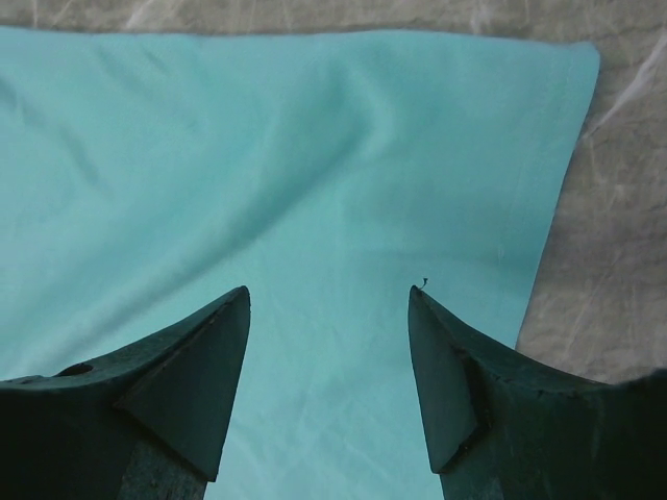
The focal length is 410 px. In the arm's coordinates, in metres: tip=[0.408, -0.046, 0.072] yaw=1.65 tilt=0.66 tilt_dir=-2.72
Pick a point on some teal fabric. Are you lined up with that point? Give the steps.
Teal fabric: pixel (323, 172)
Spot straight below the gripper: (361, 256)
Offset right in the image ≈ -0.019 m
Offset up in the image ≈ 0.041 m
Image right, in the arm's axes = (cos(yaw), sin(yaw)) = (cos(1.65), sin(1.65)) = (-0.079, 0.997)
Image up, in the arm's axes = (-sin(yaw), cos(yaw)) = (-0.997, -0.079)
Move = offset right × image right + offset up × image up = -0.019 × (-0.079, 0.997) + 0.041 × (-0.997, -0.079) = (-0.039, -0.022) m
Goal = tip + move = (0.408, -0.046) + (-0.039, -0.022) = (0.369, -0.068) m
Length of the move = √((-0.039)² + (-0.022)²) = 0.045 m
Lined up (within 0.02 m)? 0.045 ≥ 0.02, so no
